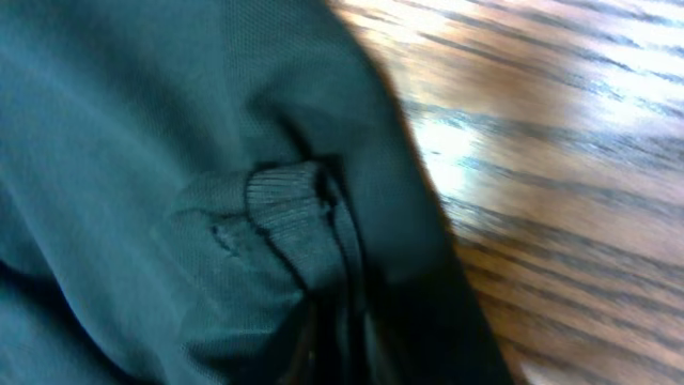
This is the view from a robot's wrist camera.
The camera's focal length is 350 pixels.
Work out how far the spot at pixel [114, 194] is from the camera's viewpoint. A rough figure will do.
5 inches

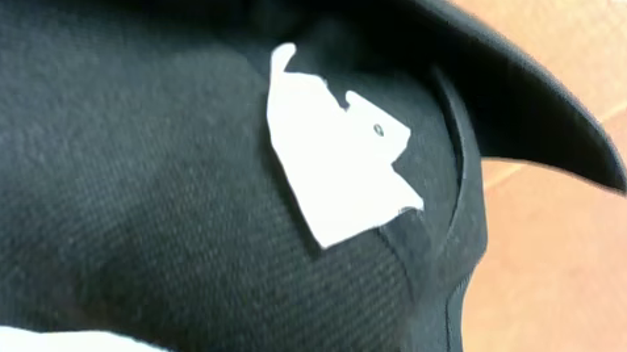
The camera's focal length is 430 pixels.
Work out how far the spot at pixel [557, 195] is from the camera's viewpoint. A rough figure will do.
13 inches

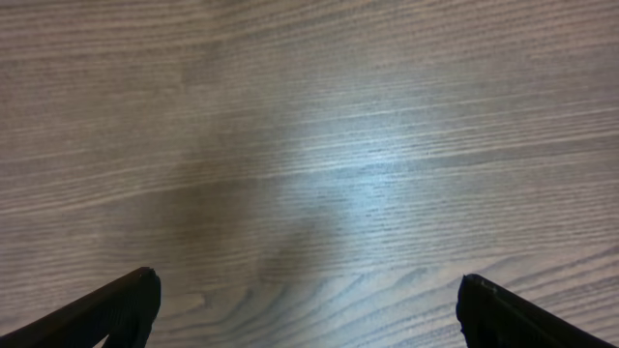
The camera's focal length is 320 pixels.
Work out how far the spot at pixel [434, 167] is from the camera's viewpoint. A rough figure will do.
11 inches

